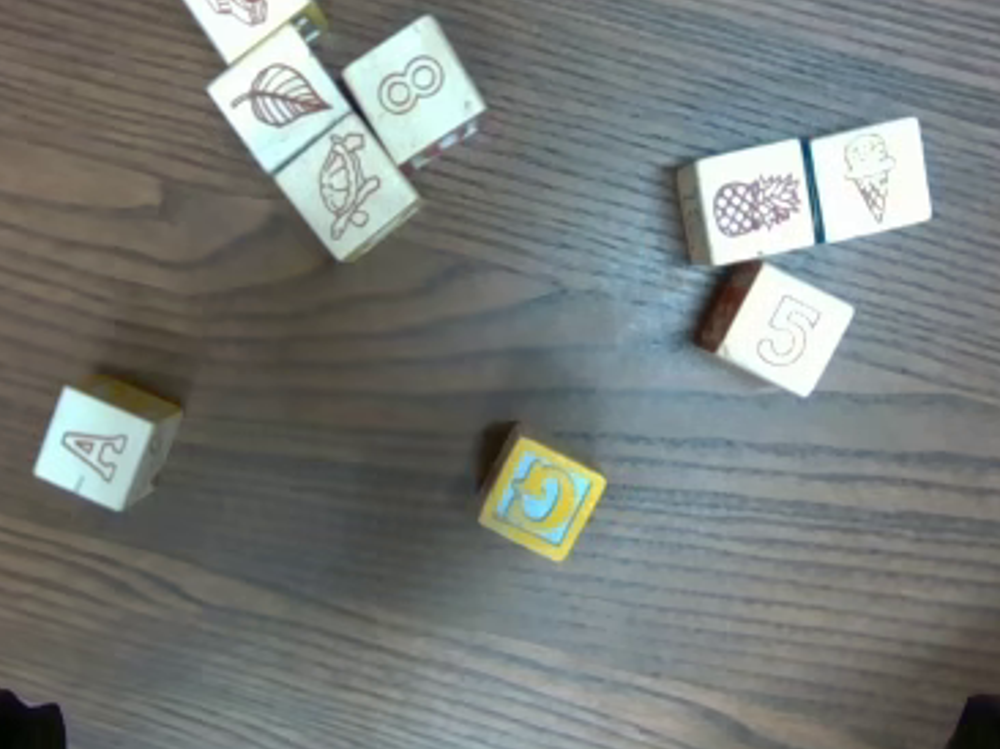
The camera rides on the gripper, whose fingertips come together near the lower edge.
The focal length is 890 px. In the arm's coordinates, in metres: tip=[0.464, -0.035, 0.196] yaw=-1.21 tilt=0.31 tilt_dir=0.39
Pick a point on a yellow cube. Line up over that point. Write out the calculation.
Yellow cube: at (547, 487)
Spot straight below the gripper: (470, 444)
Offset right in the image ≈ 0.024 m
Offset up in the image ≈ -0.008 m
Image right, in the arm's axes = (cos(yaw), sin(yaw)) = (cos(-1.21), sin(-1.21)) = (0.353, -0.936)
Image up, in the arm's axes = (-sin(yaw), cos(yaw)) = (0.936, 0.353)
Move = offset right × image right + offset up × image up = 0.024 × (0.353, -0.936) + (-0.008) × (0.936, 0.353) = (0.001, -0.025) m
Goal = tip + move = (0.464, -0.035) + (0.001, -0.025) = (0.465, -0.060) m
Length of the move = √(0.001² + (-0.025)²) = 0.025 m
Lined up already (within 0.02 m)? 0.025 ≥ 0.02, so no
